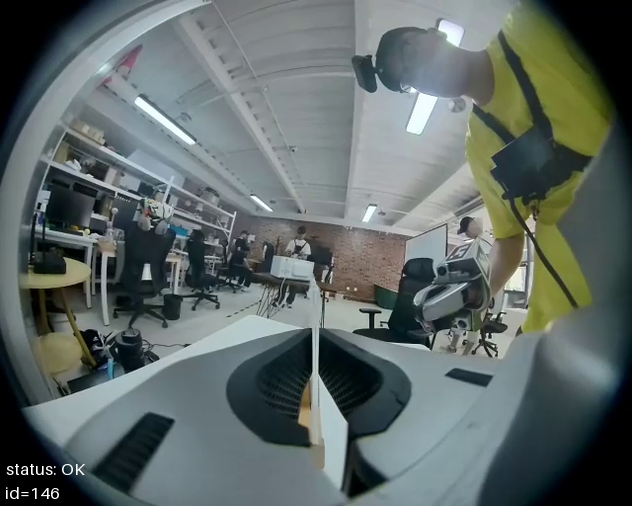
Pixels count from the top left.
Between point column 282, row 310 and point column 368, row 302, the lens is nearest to point column 282, row 310.
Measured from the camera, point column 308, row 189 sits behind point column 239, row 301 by 126 cm.
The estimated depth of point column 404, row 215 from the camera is 418 cm.
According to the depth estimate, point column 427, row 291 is 23 cm from the camera.
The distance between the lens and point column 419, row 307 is 19 cm.
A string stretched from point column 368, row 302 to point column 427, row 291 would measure 479 cm.
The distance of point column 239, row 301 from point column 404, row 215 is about 498 cm.
